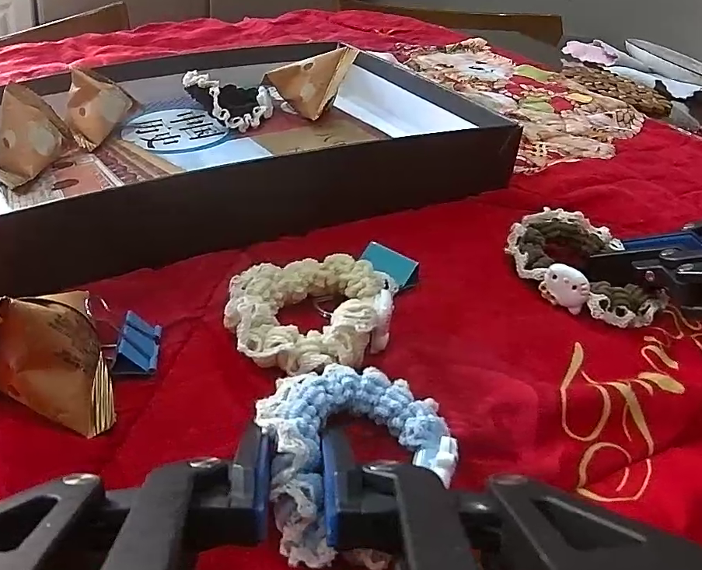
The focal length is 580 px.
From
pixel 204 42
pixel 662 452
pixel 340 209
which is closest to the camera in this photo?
pixel 662 452

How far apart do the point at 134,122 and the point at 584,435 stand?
334 mm

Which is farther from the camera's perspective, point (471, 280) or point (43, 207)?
point (471, 280)

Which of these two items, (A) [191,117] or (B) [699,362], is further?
(A) [191,117]

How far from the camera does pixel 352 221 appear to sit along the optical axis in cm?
29.0

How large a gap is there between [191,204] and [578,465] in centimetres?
18.2

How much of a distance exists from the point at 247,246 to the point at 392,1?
5.070 feet

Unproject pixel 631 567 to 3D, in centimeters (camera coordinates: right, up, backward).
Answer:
(3.8, -3.6, -6.3)

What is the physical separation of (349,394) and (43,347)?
0.09m

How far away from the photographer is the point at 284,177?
255mm

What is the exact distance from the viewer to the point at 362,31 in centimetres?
67.8

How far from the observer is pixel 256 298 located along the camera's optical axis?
20.7 centimetres

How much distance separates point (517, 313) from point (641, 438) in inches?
3.06

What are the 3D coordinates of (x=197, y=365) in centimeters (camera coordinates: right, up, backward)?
(-5.5, -2.8, -20.0)

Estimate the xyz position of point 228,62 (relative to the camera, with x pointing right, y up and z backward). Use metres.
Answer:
(-0.093, 0.175, -0.423)

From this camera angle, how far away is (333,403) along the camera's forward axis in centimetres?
16.1

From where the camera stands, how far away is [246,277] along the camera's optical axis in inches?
8.48

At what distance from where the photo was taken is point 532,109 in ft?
1.59

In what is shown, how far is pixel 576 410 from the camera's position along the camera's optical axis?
189 millimetres

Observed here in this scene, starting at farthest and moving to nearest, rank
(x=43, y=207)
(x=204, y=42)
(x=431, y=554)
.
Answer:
(x=204, y=42), (x=43, y=207), (x=431, y=554)

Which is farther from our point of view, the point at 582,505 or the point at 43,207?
the point at 43,207

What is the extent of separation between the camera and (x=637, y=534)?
0.237 ft

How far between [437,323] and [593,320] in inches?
2.91
